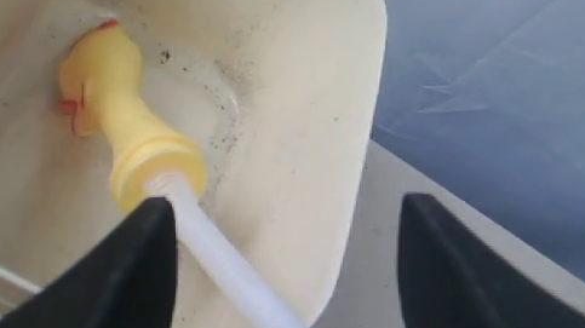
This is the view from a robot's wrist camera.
The horizontal offset in the image from the tool tip to the pale ribbed tube located at (273, 318) is 0.4cm left.
The pale ribbed tube located at (273, 318) appears at a camera distance of 19.3cm.
